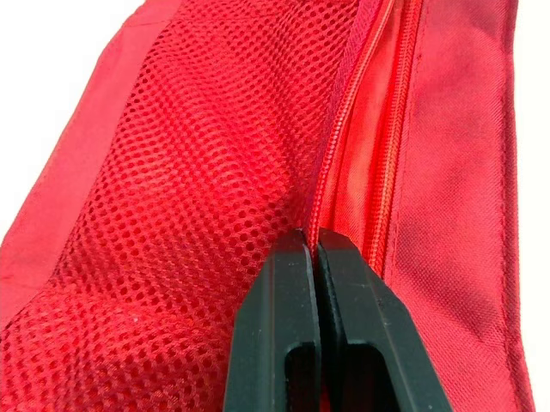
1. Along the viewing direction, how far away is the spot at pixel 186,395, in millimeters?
The spot at pixel 186,395 sits about 84 mm away.
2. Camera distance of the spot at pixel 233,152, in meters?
It's about 0.118 m away.
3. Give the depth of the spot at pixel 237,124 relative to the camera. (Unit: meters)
0.125 m.
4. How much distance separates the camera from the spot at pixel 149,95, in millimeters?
It's 141 mm away.
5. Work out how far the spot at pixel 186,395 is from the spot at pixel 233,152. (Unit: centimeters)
7.5 cm or so.
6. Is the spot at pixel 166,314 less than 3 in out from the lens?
nope
